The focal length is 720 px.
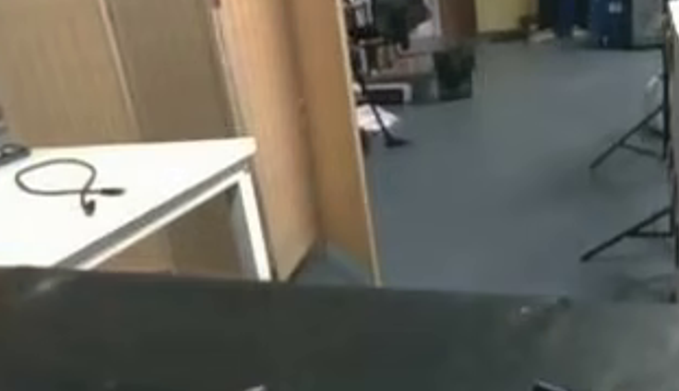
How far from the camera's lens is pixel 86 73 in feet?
8.164

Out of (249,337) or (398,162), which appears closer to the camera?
(249,337)

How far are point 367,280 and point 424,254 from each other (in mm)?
351

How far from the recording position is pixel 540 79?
17.773ft

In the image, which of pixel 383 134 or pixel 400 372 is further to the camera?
pixel 383 134

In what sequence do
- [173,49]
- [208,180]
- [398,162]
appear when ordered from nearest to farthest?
1. [208,180]
2. [173,49]
3. [398,162]

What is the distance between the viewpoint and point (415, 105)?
17.200 feet

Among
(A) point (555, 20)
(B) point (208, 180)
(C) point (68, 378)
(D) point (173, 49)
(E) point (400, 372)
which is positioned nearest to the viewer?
(E) point (400, 372)

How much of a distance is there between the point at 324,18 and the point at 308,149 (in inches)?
20.51

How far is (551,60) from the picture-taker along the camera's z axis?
6103mm

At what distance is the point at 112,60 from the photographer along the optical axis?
7.987ft

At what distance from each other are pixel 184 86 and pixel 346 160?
1.868 feet

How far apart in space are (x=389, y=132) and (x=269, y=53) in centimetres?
231.2

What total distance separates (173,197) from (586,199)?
225.9cm

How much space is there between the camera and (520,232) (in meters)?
2.807

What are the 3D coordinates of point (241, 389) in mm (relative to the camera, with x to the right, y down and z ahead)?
(-76, 151, 553)

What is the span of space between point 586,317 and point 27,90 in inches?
96.37

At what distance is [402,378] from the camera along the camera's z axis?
0.527m

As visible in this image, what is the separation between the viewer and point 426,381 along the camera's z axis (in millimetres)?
518

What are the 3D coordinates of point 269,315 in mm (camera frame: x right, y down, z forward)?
(-64, 111, 661)

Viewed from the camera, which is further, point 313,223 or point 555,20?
point 555,20

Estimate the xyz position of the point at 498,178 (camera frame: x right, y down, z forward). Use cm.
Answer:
(77.2, -8.1, 345.7)

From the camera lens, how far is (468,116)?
15.384ft
